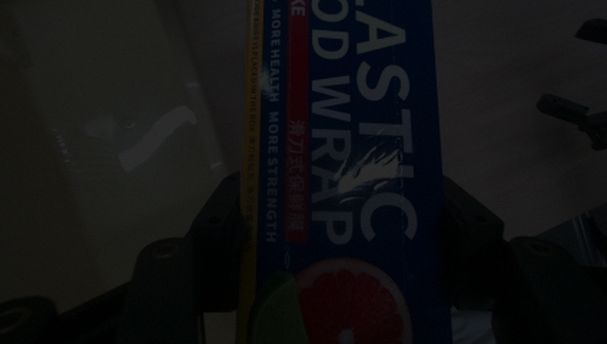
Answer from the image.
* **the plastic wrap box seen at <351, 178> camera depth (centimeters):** 8
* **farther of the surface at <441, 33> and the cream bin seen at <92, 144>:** surface at <441, 33>
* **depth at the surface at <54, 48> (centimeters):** 29
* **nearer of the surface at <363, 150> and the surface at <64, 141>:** surface at <363, 150>
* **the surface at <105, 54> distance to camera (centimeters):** 30
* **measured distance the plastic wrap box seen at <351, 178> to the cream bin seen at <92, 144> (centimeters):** 31
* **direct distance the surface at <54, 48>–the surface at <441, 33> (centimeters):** 41
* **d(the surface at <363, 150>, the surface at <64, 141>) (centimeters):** 32
